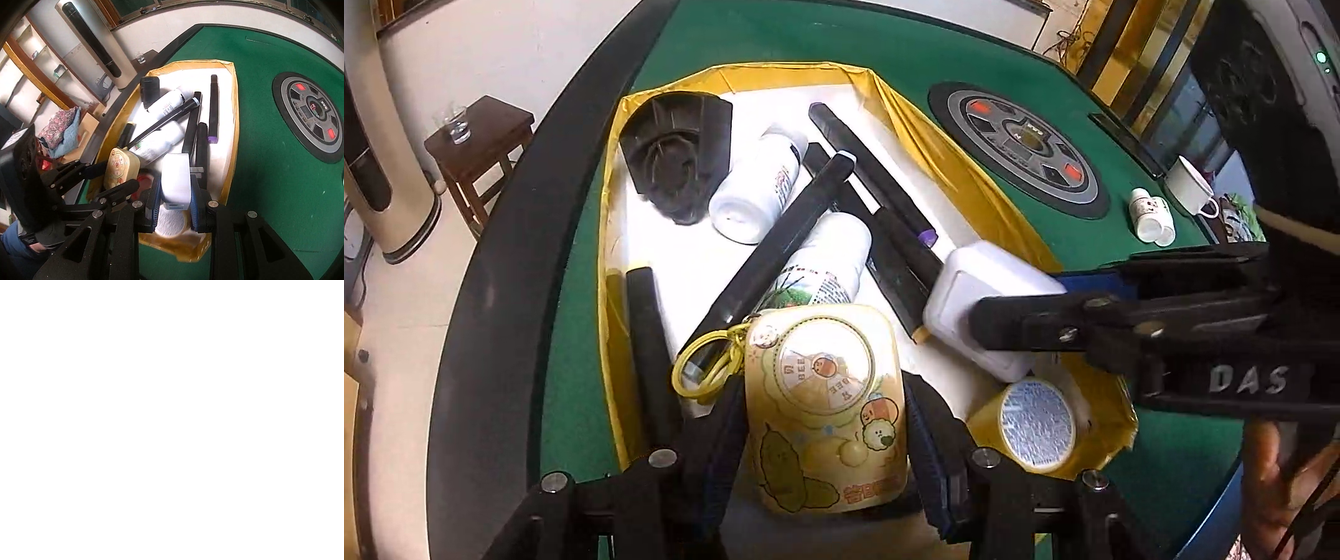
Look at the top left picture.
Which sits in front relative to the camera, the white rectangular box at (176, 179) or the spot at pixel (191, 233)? white rectangular box at (176, 179)
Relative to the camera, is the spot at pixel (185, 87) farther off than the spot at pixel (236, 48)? no
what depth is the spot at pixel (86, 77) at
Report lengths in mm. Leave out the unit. 1347
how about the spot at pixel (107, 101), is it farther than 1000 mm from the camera yes
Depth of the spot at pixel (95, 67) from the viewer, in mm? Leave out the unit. 1385
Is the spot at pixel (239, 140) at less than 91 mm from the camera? no
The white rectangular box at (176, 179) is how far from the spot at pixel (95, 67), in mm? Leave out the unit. 2027
